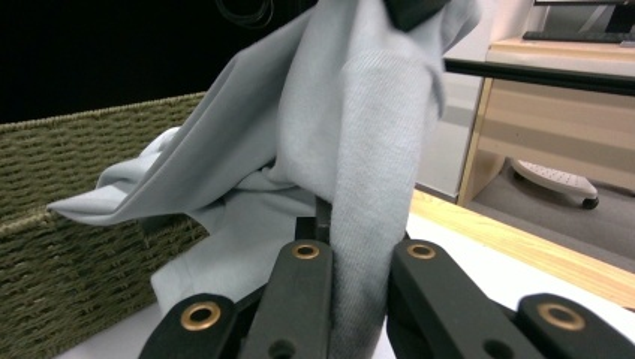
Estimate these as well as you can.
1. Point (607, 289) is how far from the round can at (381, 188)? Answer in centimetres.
Round can not visible
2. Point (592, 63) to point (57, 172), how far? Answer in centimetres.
133.7 cm
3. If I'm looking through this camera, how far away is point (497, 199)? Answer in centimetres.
157.4 cm
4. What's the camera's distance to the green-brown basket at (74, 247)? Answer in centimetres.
23.8 cm
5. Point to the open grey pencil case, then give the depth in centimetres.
Open grey pencil case not visible
